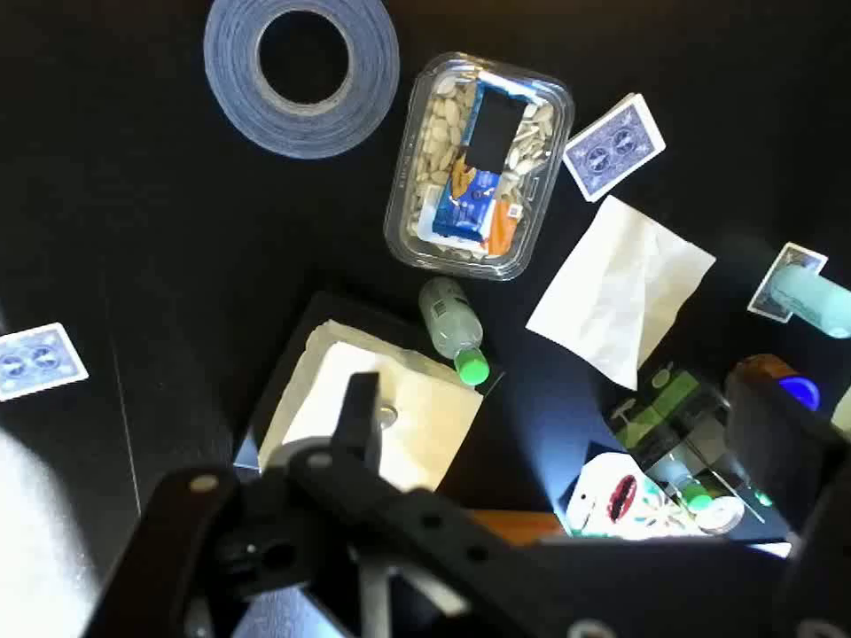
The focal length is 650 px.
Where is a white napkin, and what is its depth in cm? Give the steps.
Position in the image: (627, 280)
Edges: (580, 356), (661, 225)
Apparent size = √((661 − 580)² + (356 − 225)²) = 154 px
Physical size ≈ 16.6 cm
Depth = focal length × physical size ÷ apparent size = 650 × 16.6 ÷ 154 = 70.1 cm
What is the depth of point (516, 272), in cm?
61.7
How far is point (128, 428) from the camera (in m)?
0.693
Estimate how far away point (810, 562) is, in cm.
8.3
